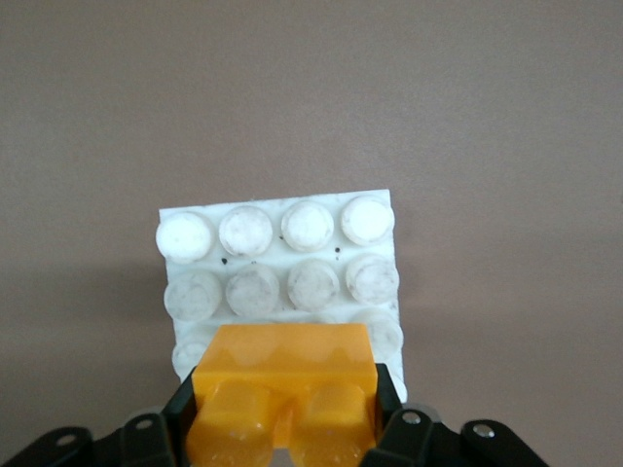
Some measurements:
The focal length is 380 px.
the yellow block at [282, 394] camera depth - 12.5 centimetres
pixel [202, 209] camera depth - 21.0 centimetres
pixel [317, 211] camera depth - 19.6 centimetres
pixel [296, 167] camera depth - 21.4 centimetres
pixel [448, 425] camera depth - 23.3 centimetres
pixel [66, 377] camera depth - 21.5 centimetres
